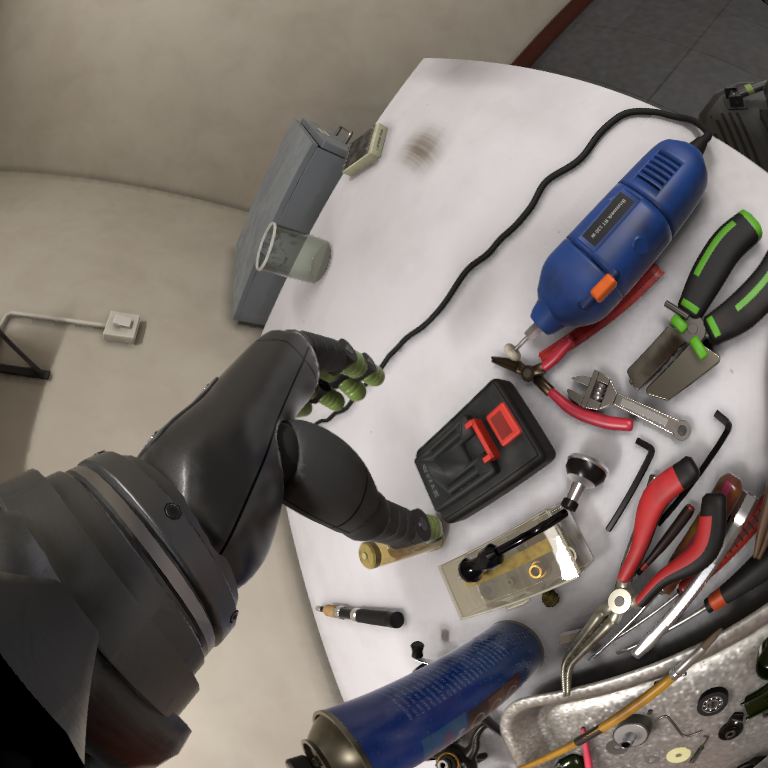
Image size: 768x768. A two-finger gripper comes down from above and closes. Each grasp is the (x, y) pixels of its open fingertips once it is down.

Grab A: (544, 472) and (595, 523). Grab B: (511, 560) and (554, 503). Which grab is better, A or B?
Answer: A

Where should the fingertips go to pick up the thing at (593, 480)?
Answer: [[511, 501], [552, 565]]

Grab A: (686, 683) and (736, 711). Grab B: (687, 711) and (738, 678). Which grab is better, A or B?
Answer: B

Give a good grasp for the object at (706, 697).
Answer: [[699, 723], [728, 668]]

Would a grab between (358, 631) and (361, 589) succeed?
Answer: Yes

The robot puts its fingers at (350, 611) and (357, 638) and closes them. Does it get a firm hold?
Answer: No

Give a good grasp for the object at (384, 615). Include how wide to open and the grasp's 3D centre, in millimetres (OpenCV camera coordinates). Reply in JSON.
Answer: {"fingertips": [[357, 599], [364, 626]], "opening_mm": 38, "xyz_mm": [-29, 290, 351]}

